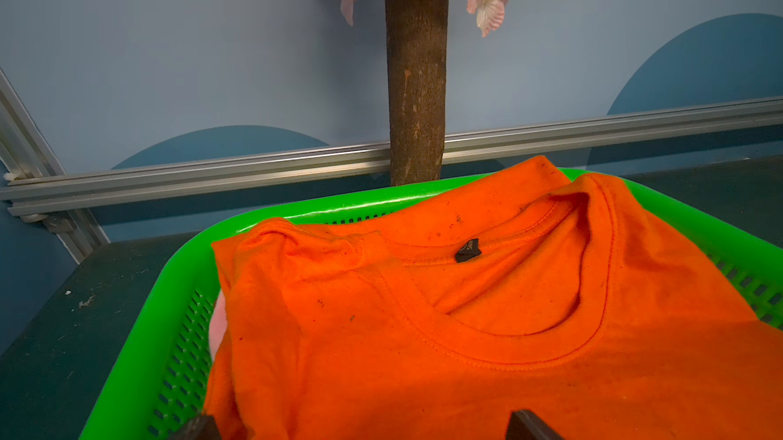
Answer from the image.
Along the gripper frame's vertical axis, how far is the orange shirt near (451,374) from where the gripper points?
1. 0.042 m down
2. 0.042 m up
1.
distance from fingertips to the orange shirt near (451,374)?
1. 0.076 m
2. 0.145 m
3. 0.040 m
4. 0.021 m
1.
